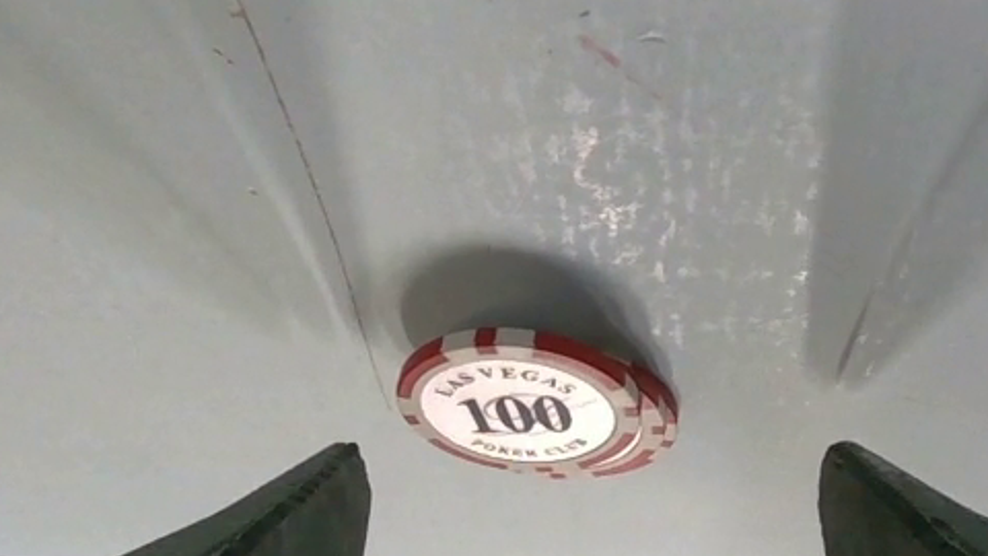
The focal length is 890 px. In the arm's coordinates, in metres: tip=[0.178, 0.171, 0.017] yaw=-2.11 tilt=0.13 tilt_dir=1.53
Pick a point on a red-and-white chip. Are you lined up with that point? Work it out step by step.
Red-and-white chip: pixel (517, 398)
Spot straight below the gripper: (592, 441)
Gap right in the picture ≈ -0.012 m
Gap up in the picture ≈ 0.012 m
Picture right, in the arm's axes = (cos(yaw), sin(yaw)) = (cos(-2.11), sin(-2.11)) = (-0.513, -0.858)
Picture up, in the arm's axes = (-sin(yaw), cos(yaw)) = (0.858, -0.513)
Move = gap right × picture right + gap up × picture up = -0.012 × (-0.513, -0.858) + 0.012 × (0.858, -0.513) = (0.016, 0.004) m
Target = tip + move = (0.178, 0.171) + (0.016, 0.004) = (0.194, 0.175) m
Distance to move = √(0.016² + 0.004²) = 0.016 m
Lined up (within 0.02 m)? 0.016 < 0.02, so yes
